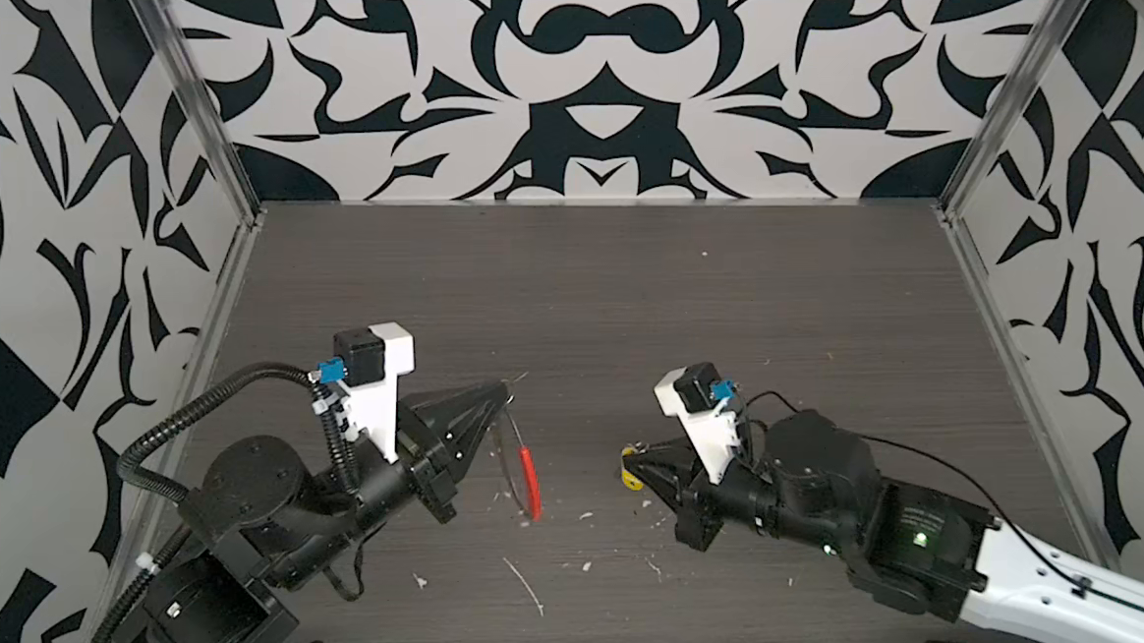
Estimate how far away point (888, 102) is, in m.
1.131
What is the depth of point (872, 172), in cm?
123.7
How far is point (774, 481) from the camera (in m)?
0.552
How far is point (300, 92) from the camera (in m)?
1.109
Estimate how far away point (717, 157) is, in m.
1.212
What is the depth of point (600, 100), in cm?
111.3
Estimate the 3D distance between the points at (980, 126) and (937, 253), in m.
0.205
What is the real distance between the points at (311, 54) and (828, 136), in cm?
79.5
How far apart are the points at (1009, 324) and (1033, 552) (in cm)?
73.9
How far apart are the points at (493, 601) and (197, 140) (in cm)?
80.3
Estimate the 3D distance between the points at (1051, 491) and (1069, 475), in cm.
5.9
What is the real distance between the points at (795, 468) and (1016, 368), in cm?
76.1
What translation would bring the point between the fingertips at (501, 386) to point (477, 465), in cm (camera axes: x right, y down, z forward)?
-1.7, 5.8, -2.0
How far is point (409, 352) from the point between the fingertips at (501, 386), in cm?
10.6
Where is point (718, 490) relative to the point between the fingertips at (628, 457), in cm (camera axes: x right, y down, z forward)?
6.7, 0.6, -8.6
